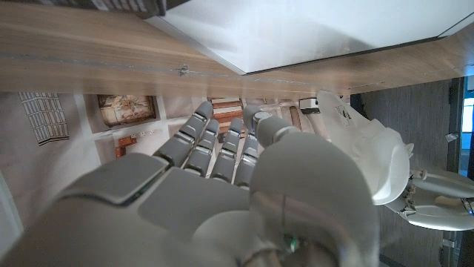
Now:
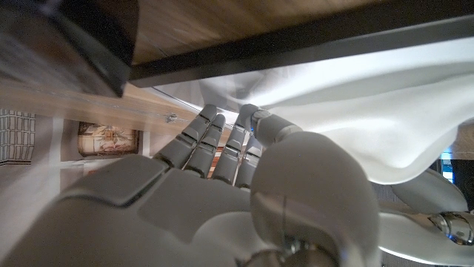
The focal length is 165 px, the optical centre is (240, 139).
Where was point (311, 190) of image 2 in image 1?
on the gripper
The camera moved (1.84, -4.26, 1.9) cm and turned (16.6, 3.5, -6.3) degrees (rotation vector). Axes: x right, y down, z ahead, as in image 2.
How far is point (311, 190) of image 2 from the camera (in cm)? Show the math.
Same point in image 1: it moves with the camera, so can't triangulate
Depth ~ 4.7 cm
